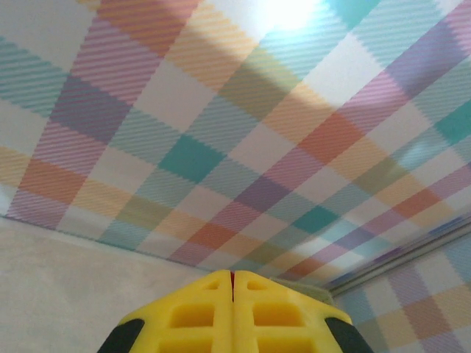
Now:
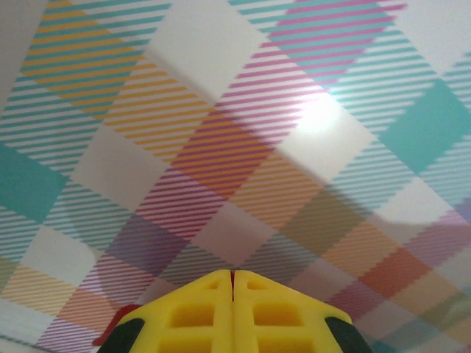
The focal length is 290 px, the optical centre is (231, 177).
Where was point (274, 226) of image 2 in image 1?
[214, 88]
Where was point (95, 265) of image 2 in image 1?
[43, 133]
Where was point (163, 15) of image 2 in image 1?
out of view
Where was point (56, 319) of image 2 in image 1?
[19, 190]
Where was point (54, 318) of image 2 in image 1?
[18, 190]
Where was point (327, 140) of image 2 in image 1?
out of view
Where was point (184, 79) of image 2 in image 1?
out of view
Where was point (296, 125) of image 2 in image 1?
out of view
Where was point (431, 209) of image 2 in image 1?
[364, 70]
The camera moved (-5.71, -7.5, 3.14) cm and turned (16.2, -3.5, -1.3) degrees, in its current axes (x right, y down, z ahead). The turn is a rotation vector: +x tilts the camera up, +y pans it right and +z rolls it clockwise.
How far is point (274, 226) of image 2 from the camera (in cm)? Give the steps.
Same point in image 1: (214, 88)
Lens distortion: small
Without the rotation = (214, 88) rotated by (-16.2, 3.5, 1.3) degrees = (233, 173)
Parallax in y = 173 − 226 = -53 px
Pixels from centre = 173 − 177 = -4 px
Depth = (focal length × move down − pixels from centre × move ahead) ÷ parallax = (290 × (-7.5) − (-4) × 3.14) ÷ (-53) = (-2175 − (-12.56)) ÷ (-53) = -2162.44 ÷ (-53) = 40.8 cm
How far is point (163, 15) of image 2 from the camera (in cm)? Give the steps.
Same point in image 1: out of view, so can't triangulate
Estimated depth ≈ 26.6 cm
